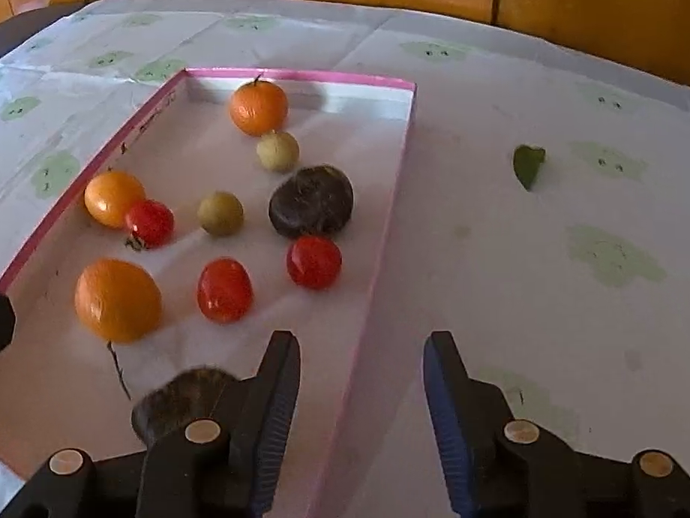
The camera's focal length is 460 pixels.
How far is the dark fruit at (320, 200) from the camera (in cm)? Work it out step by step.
Physical size ≈ 4.4 cm
Opposite edges: (269, 205), (353, 198)
Size in pixels = sqrt((353 - 269)^2 + (205 - 198)^2) = 84 px
Depth = focal length * physical size / size in pixels = 460 * 4.4 / 84 = 24.1 cm
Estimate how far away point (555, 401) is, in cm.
18.5
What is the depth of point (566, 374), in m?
0.194
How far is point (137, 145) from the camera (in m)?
0.297
